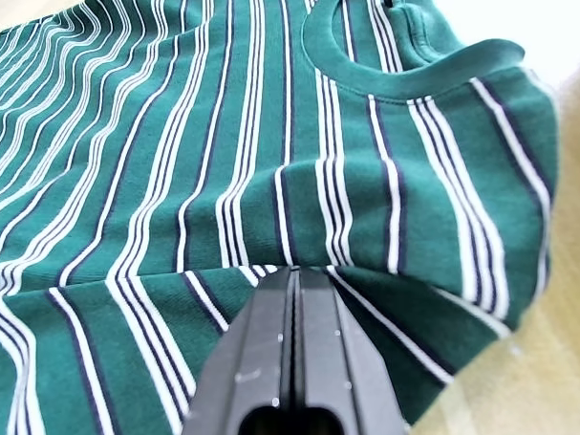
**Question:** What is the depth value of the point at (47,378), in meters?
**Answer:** approximately 0.086 meters

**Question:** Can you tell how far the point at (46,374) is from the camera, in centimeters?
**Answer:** approximately 8.6 centimeters

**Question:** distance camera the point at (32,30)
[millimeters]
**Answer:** approximately 267 millimeters

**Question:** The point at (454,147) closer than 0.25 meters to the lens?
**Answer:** yes

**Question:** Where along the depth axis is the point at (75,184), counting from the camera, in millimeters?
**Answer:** approximately 143 millimeters

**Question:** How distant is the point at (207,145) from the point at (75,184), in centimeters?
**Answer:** approximately 6.9 centimeters

